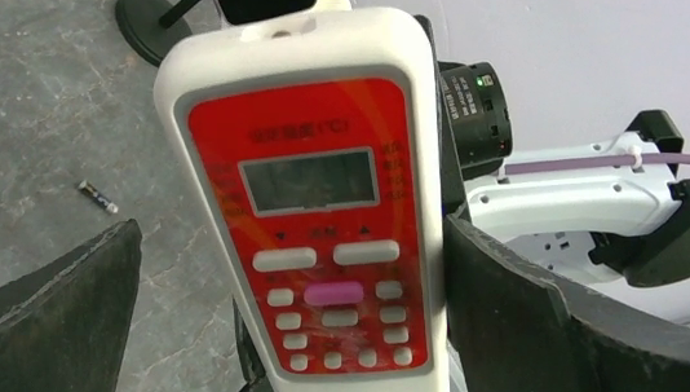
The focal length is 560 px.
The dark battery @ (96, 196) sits 20 inches from the camera.
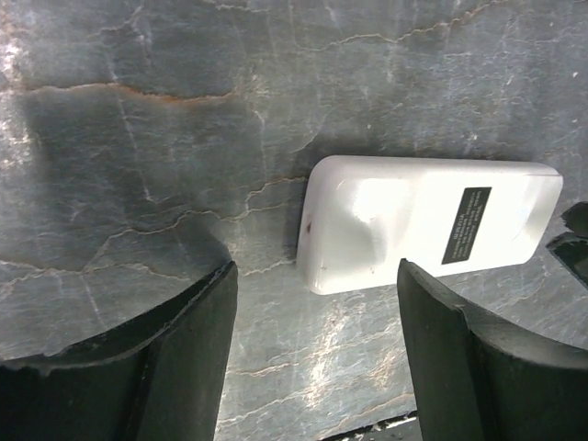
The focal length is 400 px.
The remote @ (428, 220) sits 6 inches from the camera.
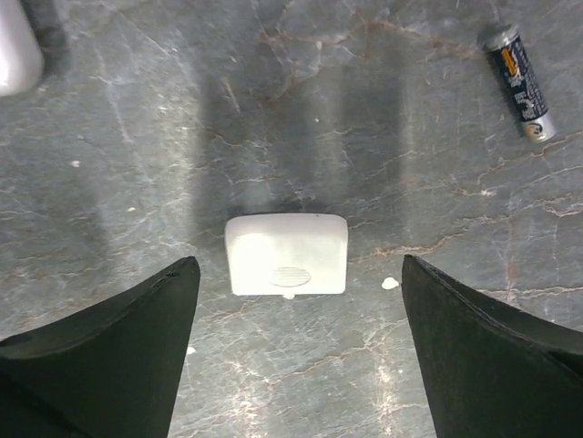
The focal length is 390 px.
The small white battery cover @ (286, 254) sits 6 inches from the camera.
